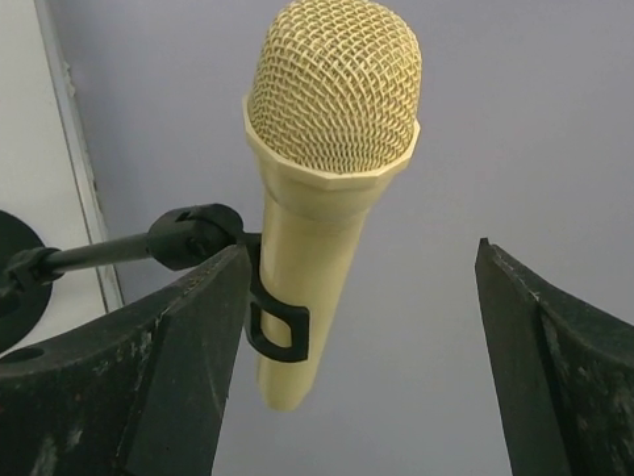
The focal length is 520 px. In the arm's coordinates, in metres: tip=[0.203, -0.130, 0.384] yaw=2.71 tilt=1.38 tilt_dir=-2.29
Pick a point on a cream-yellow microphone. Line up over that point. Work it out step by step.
Cream-yellow microphone: pixel (332, 101)
Spot straight below the gripper: (5, 311)
Offset right in the image ≈ -0.036 m, after correcting for the viewing angle (in raw pixels, the point is right of the landing spot)
Offset up in the image ≈ 0.026 m
Image right, in the arm's axes = (cos(yaw), sin(yaw)) = (cos(2.71), sin(2.71)) = (-0.908, 0.418)
Image up, in the arm's axes = (-sin(yaw), cos(yaw)) = (-0.418, -0.908)
Move = offset right · image right + offset up · image up = -0.036 · (-0.908, 0.418) + 0.026 · (-0.418, -0.908) = (0.022, -0.039) m
Goal = tip + move = (0.203, -0.130) + (0.022, -0.039) = (0.225, -0.169) m
Distance to move = √(0.022² + (-0.039)²) = 0.045 m
Lined up before the move (within 0.02 m)? 0.045 ≥ 0.02, so no
